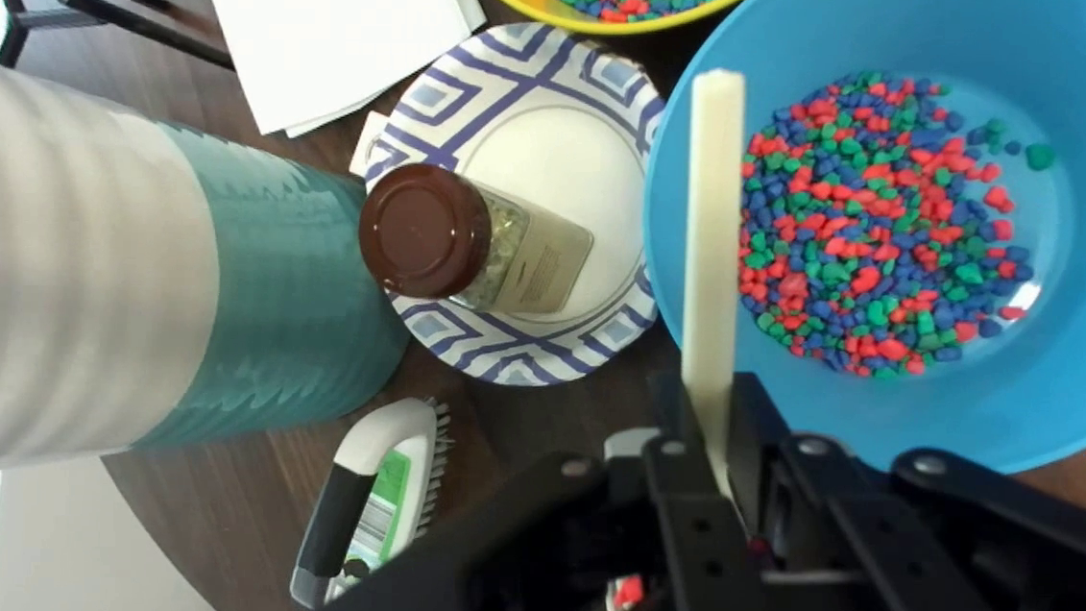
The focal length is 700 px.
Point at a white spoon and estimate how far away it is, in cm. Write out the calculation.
Location: (712, 237)
Endpoints: (685, 285), (738, 286)
Span in the image = √((738 − 685)² + (286 − 285)²) = 53 px
True span ≈ 1.1 cm
Distance from the camera = focal length × true span ÷ span in the image = 700 × 1.1 ÷ 53 = 14.5 cm
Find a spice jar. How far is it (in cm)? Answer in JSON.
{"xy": [423, 231], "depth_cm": 23.0}
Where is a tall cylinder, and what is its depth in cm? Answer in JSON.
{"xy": [106, 267], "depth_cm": 20.5}
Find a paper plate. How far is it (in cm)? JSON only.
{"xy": [576, 136], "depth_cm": 32.4}
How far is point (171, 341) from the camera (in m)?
0.230
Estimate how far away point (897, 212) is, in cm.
27.0
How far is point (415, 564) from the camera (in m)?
0.096
